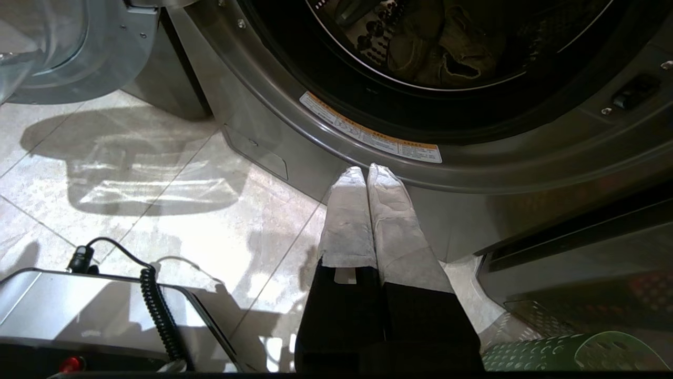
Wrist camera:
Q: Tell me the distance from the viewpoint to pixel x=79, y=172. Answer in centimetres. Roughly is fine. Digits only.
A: 80
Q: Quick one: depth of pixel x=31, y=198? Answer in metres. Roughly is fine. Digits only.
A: 0.77
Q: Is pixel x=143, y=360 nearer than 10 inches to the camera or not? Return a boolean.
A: false
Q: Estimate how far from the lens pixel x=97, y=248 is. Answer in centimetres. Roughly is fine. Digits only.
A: 75
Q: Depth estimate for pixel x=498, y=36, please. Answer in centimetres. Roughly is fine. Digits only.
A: 58
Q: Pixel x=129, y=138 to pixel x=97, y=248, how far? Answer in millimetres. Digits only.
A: 280
